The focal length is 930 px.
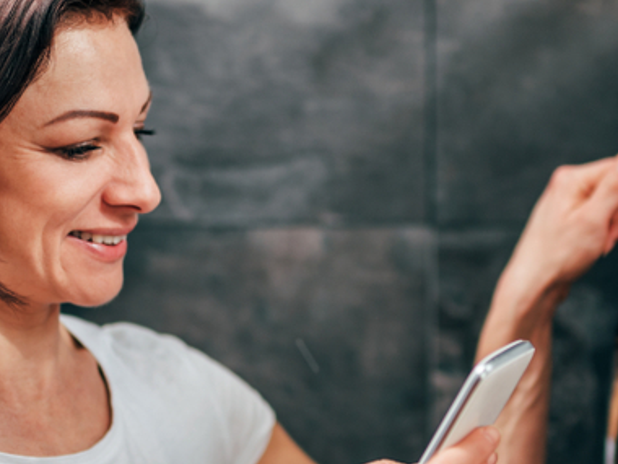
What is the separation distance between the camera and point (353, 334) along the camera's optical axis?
124 centimetres

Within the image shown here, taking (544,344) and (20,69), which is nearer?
(20,69)

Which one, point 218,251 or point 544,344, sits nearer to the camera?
point 544,344

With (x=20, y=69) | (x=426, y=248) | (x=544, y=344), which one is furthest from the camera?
(x=426, y=248)

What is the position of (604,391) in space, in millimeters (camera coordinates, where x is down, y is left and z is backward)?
(208, -388, -1184)

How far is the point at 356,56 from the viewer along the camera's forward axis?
1.27m

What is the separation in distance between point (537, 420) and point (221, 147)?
1.82 feet

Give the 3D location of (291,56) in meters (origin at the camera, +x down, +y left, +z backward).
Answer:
(-0.23, 0.02, -1.28)

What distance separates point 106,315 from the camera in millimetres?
1284

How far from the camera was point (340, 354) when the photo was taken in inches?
48.6

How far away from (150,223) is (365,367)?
347 mm

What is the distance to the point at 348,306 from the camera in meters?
1.24

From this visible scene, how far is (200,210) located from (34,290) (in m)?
0.44

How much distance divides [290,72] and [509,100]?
29 centimetres

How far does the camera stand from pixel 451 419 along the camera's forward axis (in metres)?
0.64

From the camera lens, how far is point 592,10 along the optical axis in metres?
1.22

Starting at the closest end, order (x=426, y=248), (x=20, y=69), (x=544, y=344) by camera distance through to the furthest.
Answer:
(x=20, y=69), (x=544, y=344), (x=426, y=248)

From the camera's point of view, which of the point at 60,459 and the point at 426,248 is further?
the point at 426,248

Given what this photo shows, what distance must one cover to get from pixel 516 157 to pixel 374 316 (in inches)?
10.9

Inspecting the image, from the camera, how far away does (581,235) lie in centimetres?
100

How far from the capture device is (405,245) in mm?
1236

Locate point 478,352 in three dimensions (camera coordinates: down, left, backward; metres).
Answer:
(0.15, -0.21, -1.14)

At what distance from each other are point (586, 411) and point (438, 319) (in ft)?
0.75
